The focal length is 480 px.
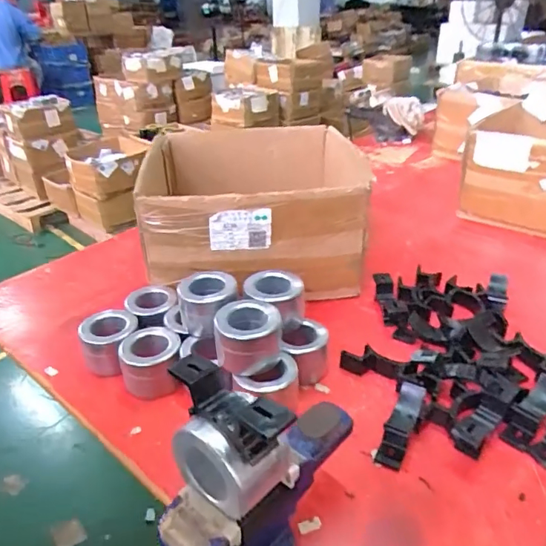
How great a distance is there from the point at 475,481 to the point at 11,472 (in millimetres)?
1469

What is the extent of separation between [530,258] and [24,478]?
1.496 m

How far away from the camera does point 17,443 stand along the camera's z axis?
1.487m

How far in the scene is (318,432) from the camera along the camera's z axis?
41.3 centimetres

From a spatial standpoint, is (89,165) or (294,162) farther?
(89,165)

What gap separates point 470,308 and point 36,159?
251.3 cm

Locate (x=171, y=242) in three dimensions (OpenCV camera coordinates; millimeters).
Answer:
(-136, -40, 651)

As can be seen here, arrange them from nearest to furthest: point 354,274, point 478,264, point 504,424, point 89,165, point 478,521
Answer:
point 478,521, point 504,424, point 354,274, point 478,264, point 89,165

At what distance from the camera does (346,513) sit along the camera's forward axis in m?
0.428

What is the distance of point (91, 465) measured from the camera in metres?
1.468

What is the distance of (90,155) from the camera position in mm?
2303

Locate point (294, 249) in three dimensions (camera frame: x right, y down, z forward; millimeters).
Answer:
(29, -32, 667)

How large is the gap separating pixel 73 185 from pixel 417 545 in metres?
2.395

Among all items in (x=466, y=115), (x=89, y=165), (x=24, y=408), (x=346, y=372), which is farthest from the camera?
(x=89, y=165)

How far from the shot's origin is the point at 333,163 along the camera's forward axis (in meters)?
0.955

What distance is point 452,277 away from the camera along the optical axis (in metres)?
0.739

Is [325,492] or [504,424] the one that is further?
[504,424]

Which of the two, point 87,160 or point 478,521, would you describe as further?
point 87,160

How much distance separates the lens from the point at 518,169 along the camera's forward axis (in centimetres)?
85.9

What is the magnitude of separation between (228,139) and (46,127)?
6.724ft

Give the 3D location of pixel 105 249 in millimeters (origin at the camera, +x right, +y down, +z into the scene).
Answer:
(-297, -42, 860)

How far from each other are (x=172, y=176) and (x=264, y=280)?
1.608 ft

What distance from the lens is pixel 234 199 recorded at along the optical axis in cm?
61.8
